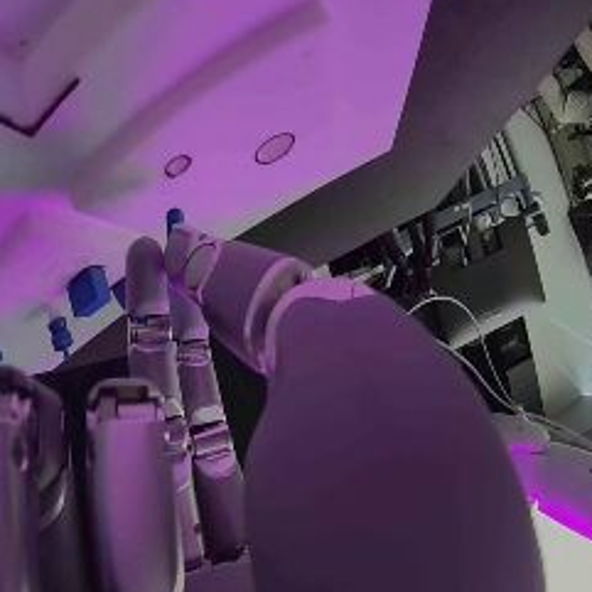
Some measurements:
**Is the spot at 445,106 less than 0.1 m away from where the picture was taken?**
no

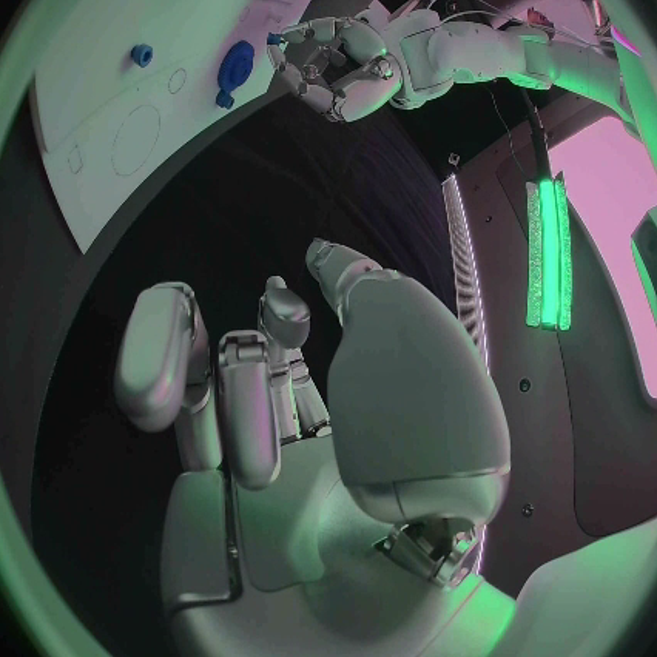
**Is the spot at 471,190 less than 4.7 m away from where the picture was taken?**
yes

